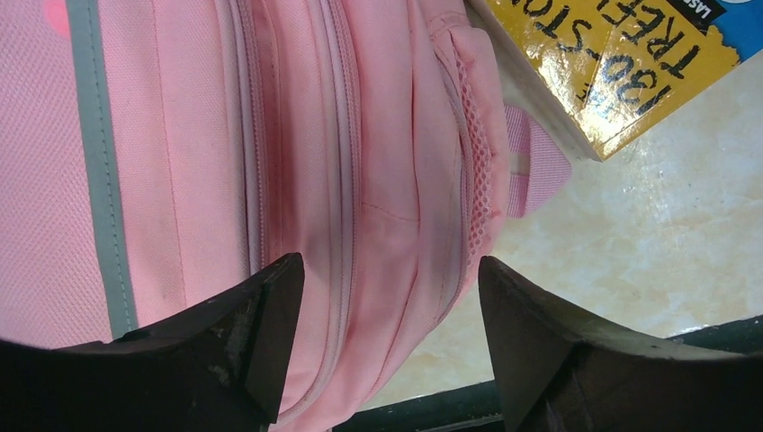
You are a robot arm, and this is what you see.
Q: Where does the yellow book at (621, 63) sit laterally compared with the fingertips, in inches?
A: Right: 4.2 in.
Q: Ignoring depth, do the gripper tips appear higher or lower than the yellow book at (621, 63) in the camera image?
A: Lower.
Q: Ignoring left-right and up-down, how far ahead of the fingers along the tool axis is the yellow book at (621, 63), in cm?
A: Around 8.7 cm.
